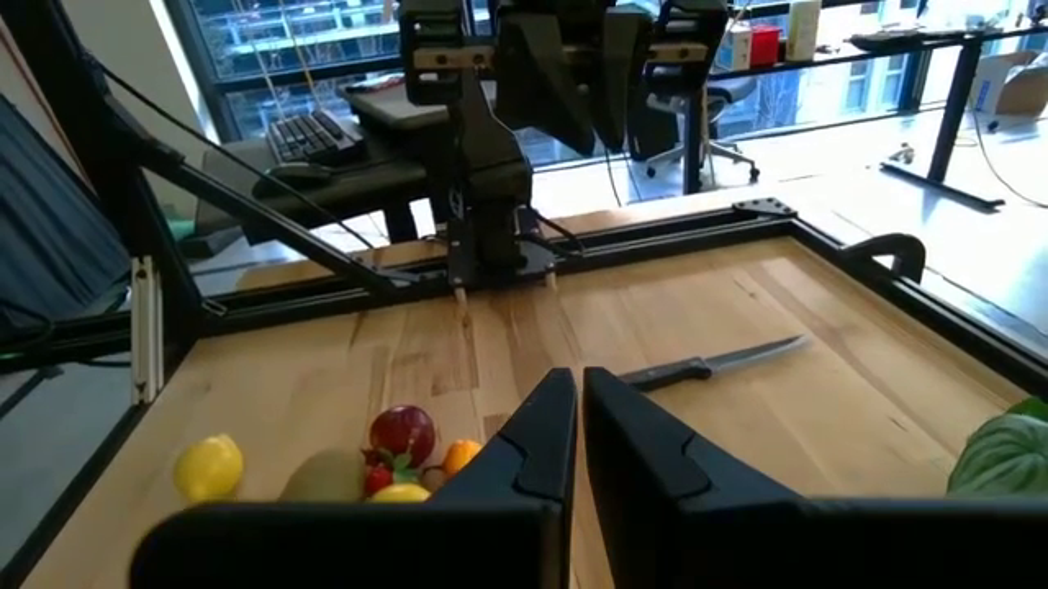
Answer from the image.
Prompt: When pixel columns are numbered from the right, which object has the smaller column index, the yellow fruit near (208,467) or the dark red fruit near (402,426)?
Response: the dark red fruit

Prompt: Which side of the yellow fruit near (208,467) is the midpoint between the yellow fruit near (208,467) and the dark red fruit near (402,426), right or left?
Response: right

